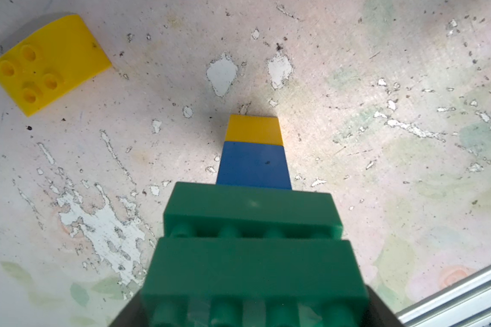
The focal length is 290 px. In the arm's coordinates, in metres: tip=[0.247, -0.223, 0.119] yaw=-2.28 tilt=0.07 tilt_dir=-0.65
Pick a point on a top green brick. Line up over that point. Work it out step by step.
Top green brick: pixel (251, 269)
Where the gripper would land: (253, 289)
Error right in the image: about -0.001 m
Error up in the image: about 0.026 m
Image right, in the arm's axes = (cos(yaw), sin(yaw)) = (cos(-2.28), sin(-2.28)) = (-0.651, -0.759)
Image up, in the arm's axes = (-sin(yaw), cos(yaw)) = (0.759, -0.651)
Move = error right * image right + error up * image up = -0.001 * (-0.651, -0.759) + 0.026 * (0.759, -0.651) = (0.020, -0.016) m
New position = tip + move = (0.247, -0.223) + (0.020, -0.016) = (0.267, -0.239) m
Length of the move = sqrt(0.020^2 + (-0.016)^2) = 0.026 m
Already lined up (within 0.02 m)? 0.026 >= 0.02, so no
